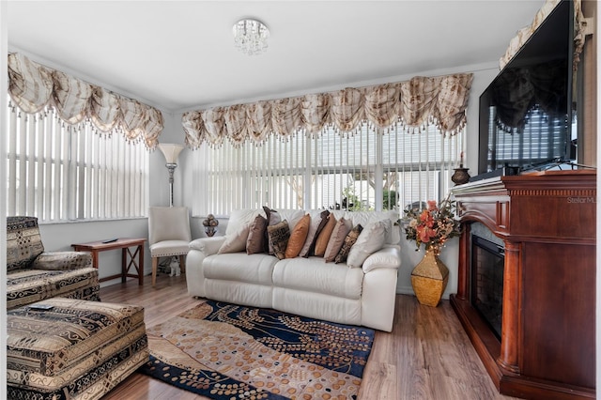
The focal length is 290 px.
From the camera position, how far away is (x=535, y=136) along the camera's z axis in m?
1.64

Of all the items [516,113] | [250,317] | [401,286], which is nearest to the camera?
[516,113]

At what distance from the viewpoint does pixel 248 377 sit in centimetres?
167

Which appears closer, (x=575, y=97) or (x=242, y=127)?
(x=575, y=97)

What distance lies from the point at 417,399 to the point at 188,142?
403cm

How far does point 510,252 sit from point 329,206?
2233 mm

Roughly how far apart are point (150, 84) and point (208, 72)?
825mm

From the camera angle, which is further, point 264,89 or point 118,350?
point 264,89

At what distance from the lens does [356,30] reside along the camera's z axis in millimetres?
2357

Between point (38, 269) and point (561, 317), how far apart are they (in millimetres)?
3671

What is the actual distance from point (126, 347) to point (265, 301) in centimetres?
124

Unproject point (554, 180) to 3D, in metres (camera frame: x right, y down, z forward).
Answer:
(1.24, -0.09, 1.40)

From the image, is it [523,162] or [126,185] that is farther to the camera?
[126,185]

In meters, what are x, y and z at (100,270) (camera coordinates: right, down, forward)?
(-2.37, 0.84, 3.39)

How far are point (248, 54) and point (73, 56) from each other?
5.75ft

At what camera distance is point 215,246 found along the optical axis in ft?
10.2

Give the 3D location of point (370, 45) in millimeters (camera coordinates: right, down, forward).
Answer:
(633, -1398, 2592)

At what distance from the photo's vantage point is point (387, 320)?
2.25m

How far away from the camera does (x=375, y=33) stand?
2.40 metres

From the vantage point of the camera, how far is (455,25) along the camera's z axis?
7.54 ft

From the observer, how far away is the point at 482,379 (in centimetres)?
164

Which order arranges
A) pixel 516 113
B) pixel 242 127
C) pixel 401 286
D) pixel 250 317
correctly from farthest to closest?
pixel 242 127
pixel 401 286
pixel 250 317
pixel 516 113

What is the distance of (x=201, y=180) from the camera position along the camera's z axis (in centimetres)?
432
